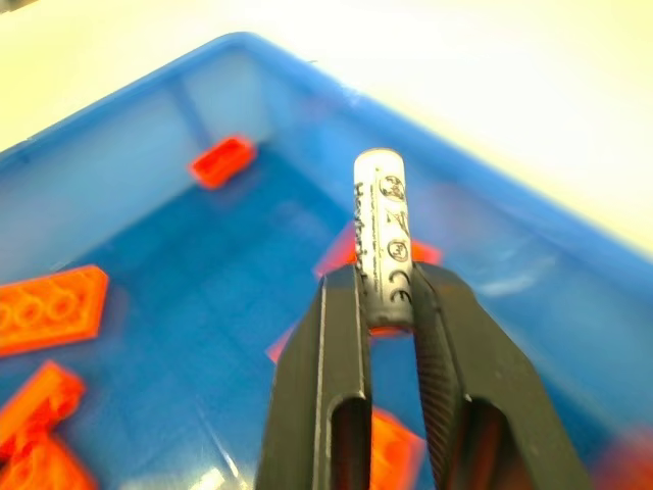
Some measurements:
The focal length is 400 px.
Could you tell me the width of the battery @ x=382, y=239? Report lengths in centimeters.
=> 1.4 centimeters.
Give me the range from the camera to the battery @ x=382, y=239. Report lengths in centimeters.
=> 9.9 centimeters.
